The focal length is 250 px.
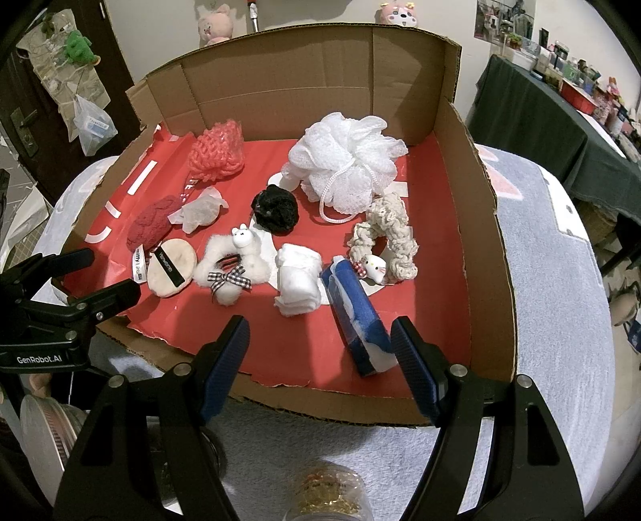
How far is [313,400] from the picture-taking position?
0.113m

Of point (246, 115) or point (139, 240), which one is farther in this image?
point (246, 115)

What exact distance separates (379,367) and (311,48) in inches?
10.42

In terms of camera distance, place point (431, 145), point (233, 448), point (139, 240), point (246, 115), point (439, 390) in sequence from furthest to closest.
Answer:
point (246, 115) → point (431, 145) → point (139, 240) → point (233, 448) → point (439, 390)

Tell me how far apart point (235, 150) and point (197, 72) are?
0.118m

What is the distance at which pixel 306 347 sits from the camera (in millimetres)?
152

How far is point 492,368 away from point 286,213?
15.9 cm

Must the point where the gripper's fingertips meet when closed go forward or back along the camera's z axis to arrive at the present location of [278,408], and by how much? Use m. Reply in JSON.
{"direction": "back", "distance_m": 0.030}

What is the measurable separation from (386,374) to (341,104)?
24.8 centimetres

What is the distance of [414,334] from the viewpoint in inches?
3.60

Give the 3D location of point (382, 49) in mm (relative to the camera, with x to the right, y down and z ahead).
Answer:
(58, -187, 161)

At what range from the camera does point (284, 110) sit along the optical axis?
240 millimetres

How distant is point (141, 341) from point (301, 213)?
167 mm

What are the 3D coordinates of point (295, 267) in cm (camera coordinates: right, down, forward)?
(-1.6, 0.7, 16.3)

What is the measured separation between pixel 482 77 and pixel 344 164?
44.72 inches

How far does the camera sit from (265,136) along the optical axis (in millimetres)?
276

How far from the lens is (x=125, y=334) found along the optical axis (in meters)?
0.136

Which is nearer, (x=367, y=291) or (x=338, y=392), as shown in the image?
(x=338, y=392)

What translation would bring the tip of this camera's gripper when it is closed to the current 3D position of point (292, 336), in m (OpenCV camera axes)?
(-0.019, 0.016, 0.027)

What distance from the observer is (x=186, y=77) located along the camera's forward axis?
0.668 feet

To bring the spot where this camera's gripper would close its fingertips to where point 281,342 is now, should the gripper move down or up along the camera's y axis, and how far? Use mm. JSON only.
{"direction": "down", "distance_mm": 21}

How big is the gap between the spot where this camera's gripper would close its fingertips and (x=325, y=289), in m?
0.044

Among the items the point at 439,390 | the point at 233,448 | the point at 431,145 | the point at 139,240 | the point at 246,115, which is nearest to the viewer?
the point at 439,390

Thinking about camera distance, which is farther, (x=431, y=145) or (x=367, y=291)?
(x=431, y=145)

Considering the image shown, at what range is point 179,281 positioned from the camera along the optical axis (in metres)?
0.171

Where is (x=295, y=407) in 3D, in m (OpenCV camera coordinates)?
(-0.011, 0.073, 0.102)

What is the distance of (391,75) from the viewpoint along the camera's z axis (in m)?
0.181
